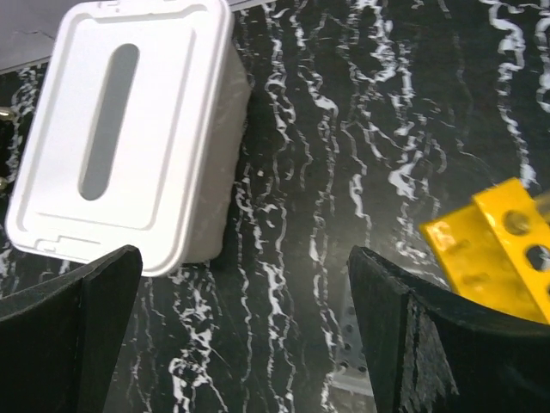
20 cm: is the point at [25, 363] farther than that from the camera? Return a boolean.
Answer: false
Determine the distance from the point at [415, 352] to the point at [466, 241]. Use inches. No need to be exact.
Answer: Around 14 in, point to point.
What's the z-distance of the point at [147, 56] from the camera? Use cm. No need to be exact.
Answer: It's about 38 cm away.
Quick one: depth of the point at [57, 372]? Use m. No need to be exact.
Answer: 0.09 m or so.
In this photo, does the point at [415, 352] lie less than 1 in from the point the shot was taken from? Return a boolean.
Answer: false
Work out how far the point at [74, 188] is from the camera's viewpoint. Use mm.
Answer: The depth is 366 mm.
